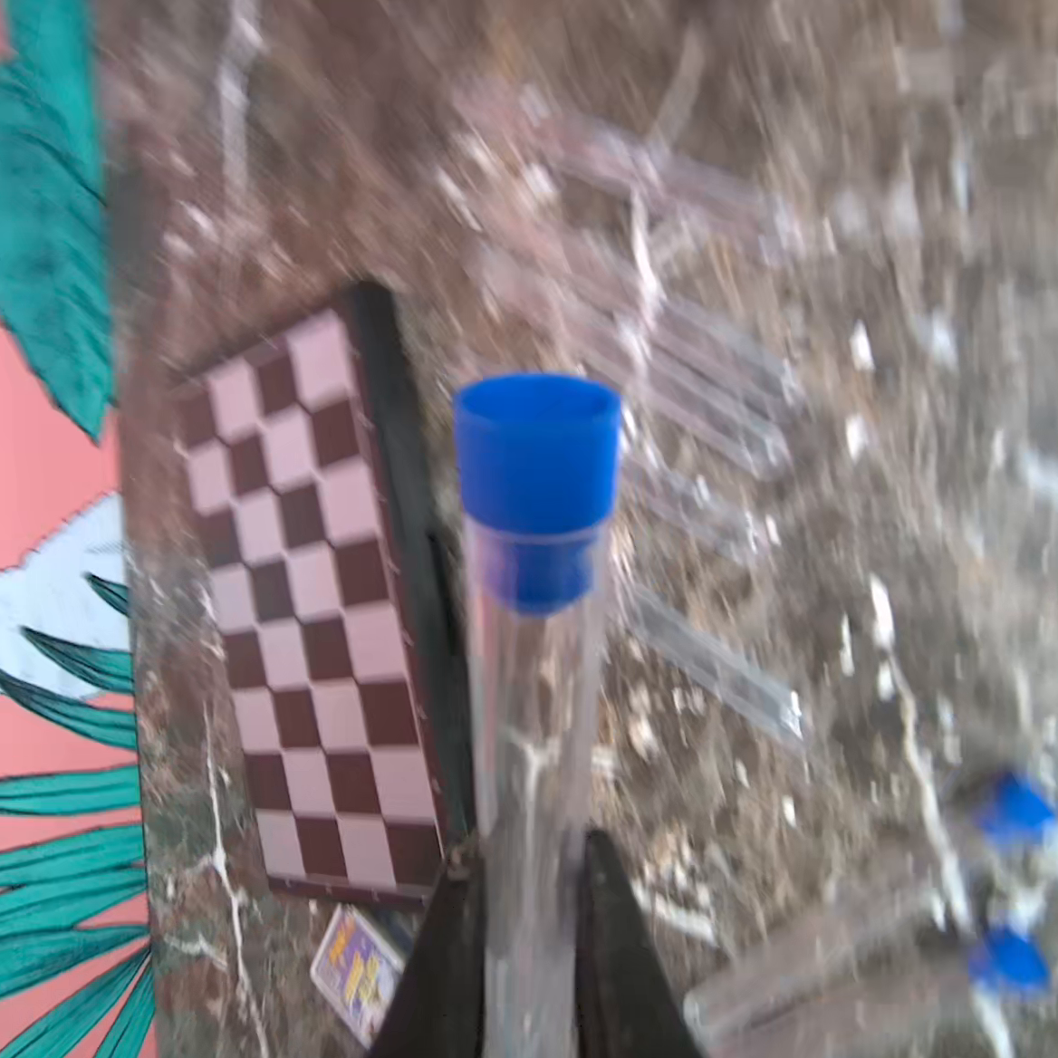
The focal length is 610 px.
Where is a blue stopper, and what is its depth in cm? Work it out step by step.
Location: (1014, 817)
Opposite edges: (996, 845), (1035, 789)
Apparent size = √((1035 - 996)² + (845 - 789)²) = 68 px
Actual size ≈ 2.2 cm
Depth = focal length × actual size / apparent size = 610 × 2.2 / 68 = 19.7 cm
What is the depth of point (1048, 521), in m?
0.19
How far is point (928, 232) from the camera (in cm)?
19.8
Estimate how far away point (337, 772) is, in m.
0.30
